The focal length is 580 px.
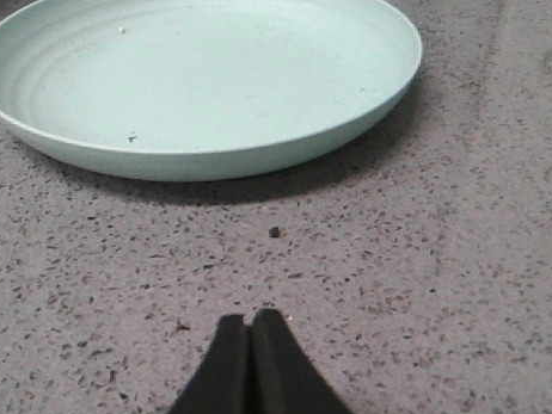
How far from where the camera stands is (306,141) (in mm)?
207

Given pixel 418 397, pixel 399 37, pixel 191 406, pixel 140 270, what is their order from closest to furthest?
pixel 191 406 < pixel 418 397 < pixel 140 270 < pixel 399 37

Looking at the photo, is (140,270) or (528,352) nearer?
(528,352)

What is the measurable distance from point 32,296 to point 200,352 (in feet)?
0.191

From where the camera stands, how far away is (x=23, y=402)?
0.153 metres

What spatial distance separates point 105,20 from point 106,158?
0.528 feet

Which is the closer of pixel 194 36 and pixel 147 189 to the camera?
pixel 147 189

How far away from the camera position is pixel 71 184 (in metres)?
0.227

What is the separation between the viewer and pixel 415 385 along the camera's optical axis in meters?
0.159

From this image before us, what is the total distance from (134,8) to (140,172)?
174mm

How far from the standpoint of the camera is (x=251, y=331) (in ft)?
0.342

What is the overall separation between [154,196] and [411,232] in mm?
96

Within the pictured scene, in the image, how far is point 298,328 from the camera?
0.568 feet

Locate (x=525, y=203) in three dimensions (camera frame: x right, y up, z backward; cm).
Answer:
(9.1, 0.1, -22.0)

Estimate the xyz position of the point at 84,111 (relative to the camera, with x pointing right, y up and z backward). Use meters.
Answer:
(-0.088, 0.044, -0.264)

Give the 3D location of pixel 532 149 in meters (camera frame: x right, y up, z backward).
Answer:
(0.106, 0.024, -0.248)

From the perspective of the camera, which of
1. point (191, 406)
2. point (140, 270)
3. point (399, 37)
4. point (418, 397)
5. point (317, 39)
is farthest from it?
point (317, 39)

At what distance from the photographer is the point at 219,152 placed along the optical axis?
19.7cm

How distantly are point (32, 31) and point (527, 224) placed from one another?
0.822ft

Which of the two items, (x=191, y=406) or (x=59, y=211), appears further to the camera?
(x=59, y=211)

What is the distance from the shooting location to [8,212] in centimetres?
21.3

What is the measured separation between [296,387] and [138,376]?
8.7 centimetres

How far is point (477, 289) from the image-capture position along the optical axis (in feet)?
0.611
